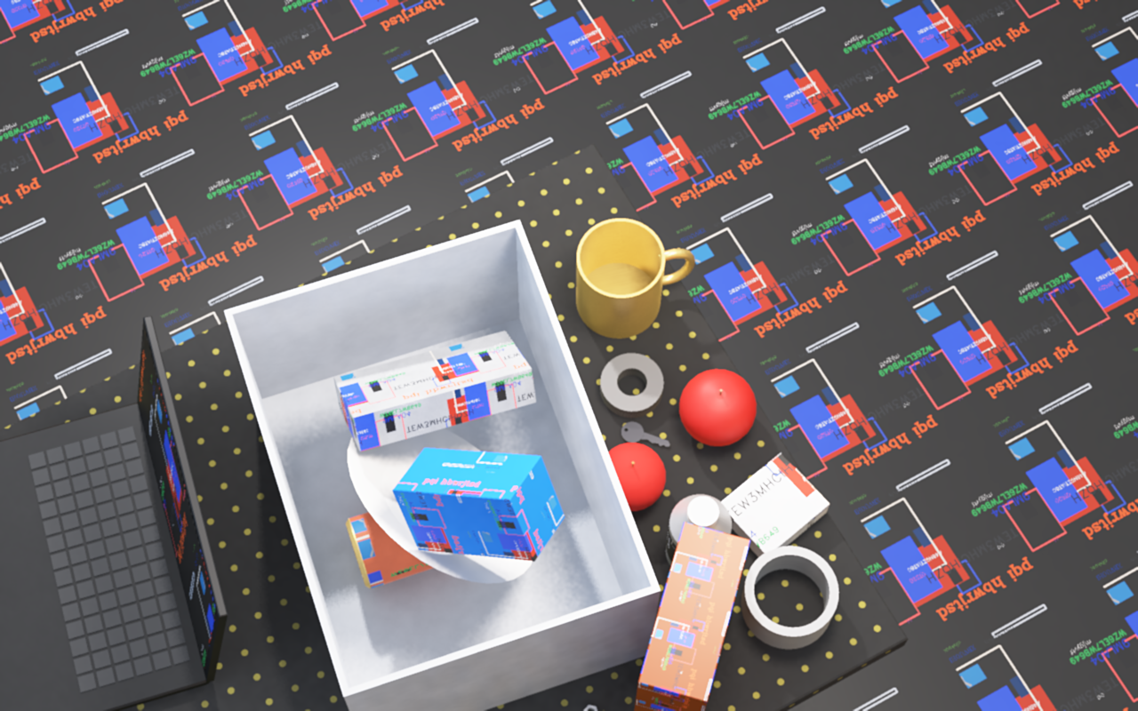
### Looking at this photo, is the key at (x=639, y=435) or the spot at (x=943, y=254) farther from where the picture was taken? Format: JSON
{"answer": "spot at (x=943, y=254)"}

### Camera-to-box at (x=774, y=507) range, in metres? Roughly is fine. Format: JSON
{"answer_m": 2.1}

### What's the depth to the laptop at (x=106, y=559), in metres? Roughly is fine. Format: JSON
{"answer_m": 2.1}

### How far away from the viewer does the spot at (x=286, y=340) sit, in metres? Roughly is fine. Format: JSON
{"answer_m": 2.1}

### Give the depth of the spot at (x=234, y=669) relative to the camera. In metres, please. Roughly is fine. Format: JSON
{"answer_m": 2.1}

### Which object lies further away from the lens, the spot at (x=1134, y=635) or the spot at (x=588, y=260)? Format: JSON
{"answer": "spot at (x=1134, y=635)"}

